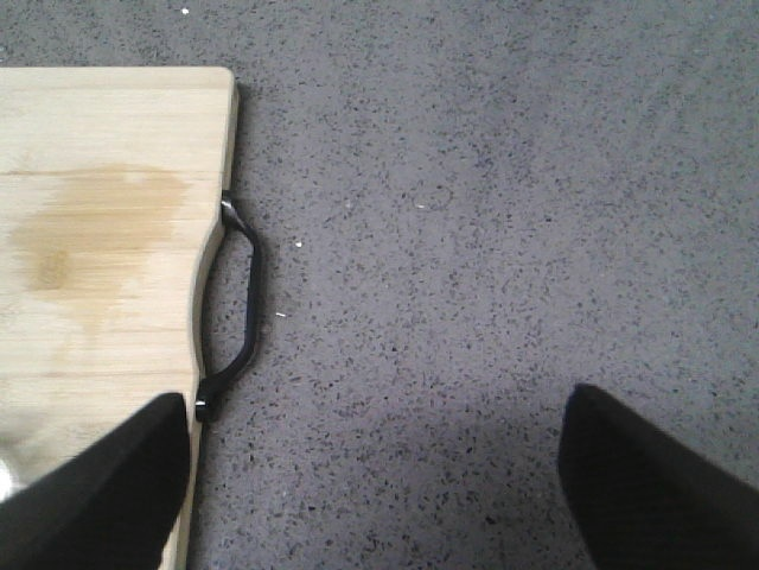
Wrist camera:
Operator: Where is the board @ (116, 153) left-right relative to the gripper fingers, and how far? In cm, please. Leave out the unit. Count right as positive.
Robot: -13.3
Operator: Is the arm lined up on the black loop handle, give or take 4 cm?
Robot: Nope
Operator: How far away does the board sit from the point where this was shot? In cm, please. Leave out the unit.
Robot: 29.7
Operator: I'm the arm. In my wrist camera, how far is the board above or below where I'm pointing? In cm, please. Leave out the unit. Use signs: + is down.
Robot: -2.3
